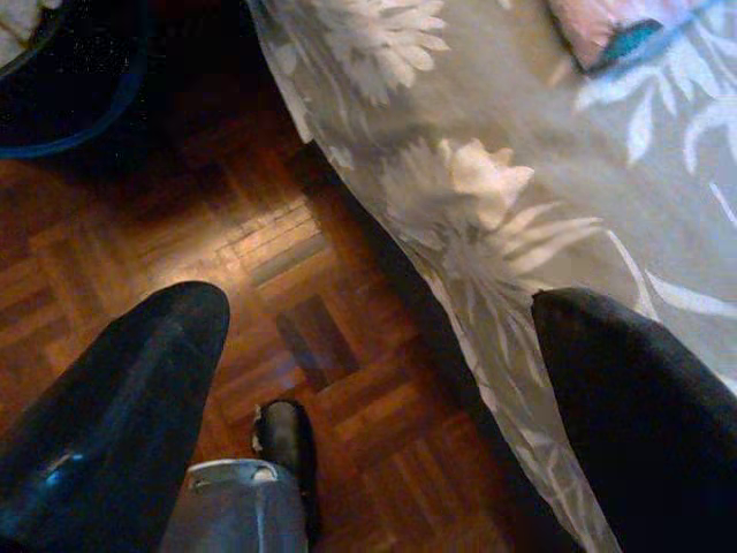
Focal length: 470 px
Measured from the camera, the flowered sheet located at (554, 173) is 25.1 centimetres away.
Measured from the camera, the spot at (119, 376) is 6.4 centimetres away.
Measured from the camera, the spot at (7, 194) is 68.8 centimetres away.
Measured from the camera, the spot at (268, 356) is 67.4 centimetres away.
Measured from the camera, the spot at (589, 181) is 24.7 centimetres away.
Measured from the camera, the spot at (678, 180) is 24.4 centimetres away.
